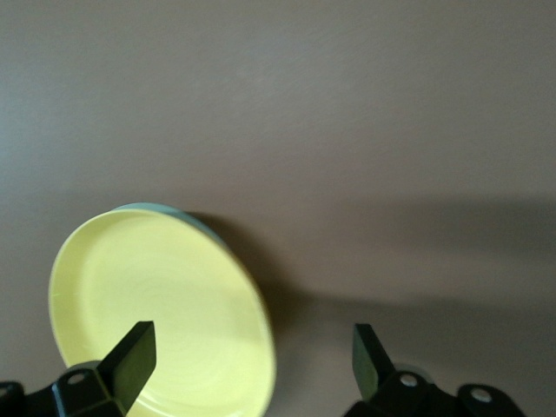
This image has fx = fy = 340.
Operator: how much do i slide the jaws over and up or down so they're lined up on the yellow plate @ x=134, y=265
Roughly is fine. Tell me briefly.
Robot: 10 centimeters to the left and 0 centimeters up.
Operator: By how much should the gripper move forward to bring its tips level with the yellow plate? Roughly is fine. Tell me briefly.
Robot: 11 centimeters forward.
